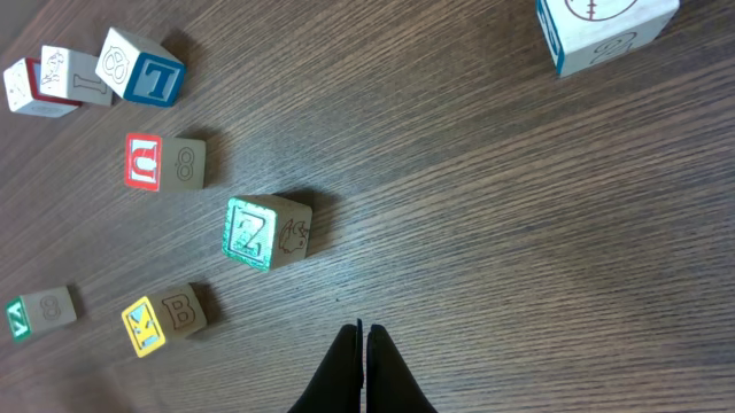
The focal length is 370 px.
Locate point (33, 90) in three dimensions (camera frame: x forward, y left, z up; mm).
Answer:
(247, 221, 77)

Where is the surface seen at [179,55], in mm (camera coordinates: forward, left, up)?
(227, 113, 92)

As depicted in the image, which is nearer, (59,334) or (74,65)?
(74,65)

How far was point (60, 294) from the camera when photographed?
0.951ft

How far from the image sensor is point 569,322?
0.483 feet

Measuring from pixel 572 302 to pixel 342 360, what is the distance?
11.4cm

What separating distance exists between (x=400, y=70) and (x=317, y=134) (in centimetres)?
5.2

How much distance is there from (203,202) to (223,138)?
0.136 feet

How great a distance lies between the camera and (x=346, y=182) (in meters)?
0.185

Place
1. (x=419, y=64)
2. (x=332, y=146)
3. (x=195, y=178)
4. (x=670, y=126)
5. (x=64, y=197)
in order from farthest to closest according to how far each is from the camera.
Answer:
(x=64, y=197) > (x=195, y=178) > (x=332, y=146) > (x=419, y=64) > (x=670, y=126)

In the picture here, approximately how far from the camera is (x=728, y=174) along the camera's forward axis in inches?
4.91

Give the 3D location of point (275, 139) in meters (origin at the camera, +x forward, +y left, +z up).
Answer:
(0.201, 0.048, 0.036)

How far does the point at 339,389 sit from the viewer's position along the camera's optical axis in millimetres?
62

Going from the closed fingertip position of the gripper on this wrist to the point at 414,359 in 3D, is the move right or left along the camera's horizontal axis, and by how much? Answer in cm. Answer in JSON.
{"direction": "right", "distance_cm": 2.4}

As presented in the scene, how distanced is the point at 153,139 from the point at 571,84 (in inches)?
7.91

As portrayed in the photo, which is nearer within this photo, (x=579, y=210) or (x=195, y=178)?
(x=579, y=210)

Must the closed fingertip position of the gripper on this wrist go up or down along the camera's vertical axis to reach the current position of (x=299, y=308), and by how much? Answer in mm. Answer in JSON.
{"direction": "down", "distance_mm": 21}

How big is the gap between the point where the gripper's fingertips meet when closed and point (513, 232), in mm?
89

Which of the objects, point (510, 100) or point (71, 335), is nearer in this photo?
point (510, 100)

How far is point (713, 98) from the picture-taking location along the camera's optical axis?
0.125 meters

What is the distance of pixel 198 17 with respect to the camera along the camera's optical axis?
219 mm

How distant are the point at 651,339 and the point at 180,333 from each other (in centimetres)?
22.7

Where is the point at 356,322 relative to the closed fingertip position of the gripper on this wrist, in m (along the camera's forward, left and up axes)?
(0.091, 0.003, -0.024)

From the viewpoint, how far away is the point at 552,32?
0.403ft

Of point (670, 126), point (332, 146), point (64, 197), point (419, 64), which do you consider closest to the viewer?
point (670, 126)

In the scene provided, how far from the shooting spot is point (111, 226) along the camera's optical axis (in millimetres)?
265

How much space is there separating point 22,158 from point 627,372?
0.436 metres
